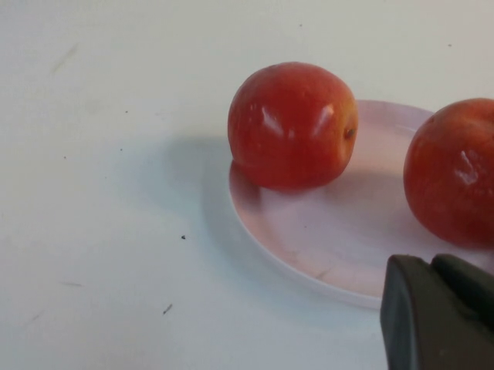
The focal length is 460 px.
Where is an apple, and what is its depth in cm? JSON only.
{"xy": [448, 173], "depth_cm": 23.4}
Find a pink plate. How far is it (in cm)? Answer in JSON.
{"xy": [333, 234], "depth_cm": 27.7}
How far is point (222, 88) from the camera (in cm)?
40.9
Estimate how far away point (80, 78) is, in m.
0.423
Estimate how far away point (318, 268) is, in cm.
25.9
